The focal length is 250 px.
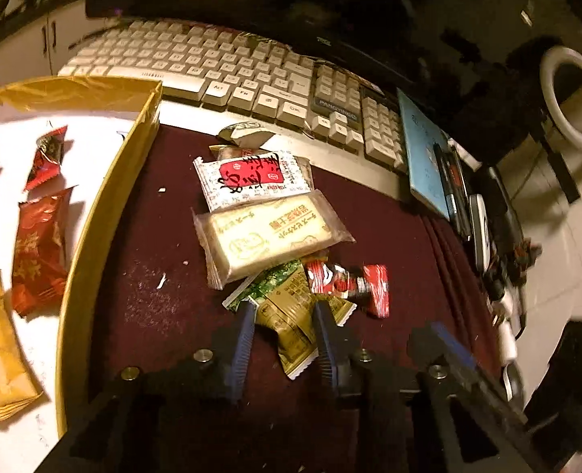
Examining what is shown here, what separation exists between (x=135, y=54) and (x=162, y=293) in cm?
25.0

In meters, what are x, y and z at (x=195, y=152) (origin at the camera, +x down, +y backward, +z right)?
(-0.067, -0.178, -0.075)

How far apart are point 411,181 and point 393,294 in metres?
0.114

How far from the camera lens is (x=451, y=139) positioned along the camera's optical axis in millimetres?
332

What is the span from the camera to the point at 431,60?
23.0cm

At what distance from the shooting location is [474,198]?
0.815ft

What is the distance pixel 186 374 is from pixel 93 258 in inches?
2.84

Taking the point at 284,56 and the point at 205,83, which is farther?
the point at 284,56

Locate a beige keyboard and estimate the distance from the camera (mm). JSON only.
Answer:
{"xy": [231, 72], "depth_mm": 207}

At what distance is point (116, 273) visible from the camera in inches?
4.65

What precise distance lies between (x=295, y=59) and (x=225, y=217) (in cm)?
23.5

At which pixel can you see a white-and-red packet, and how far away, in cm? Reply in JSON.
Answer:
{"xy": [251, 177], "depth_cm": 15.0}

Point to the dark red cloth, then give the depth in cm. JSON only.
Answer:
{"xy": [166, 286], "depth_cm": 12.8}

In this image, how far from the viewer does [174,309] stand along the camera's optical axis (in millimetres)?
124

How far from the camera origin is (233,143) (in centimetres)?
18.8

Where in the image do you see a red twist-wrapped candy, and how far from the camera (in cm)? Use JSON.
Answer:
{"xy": [348, 286], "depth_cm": 15.3}

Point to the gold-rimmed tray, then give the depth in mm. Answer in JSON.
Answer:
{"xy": [106, 205], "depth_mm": 100}

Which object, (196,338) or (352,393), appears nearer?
(352,393)

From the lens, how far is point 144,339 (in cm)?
10.9

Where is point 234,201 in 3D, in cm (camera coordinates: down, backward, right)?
(-2.0, -13.9, -3.2)

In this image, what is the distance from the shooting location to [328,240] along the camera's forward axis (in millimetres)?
151

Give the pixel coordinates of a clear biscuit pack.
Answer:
(271,233)
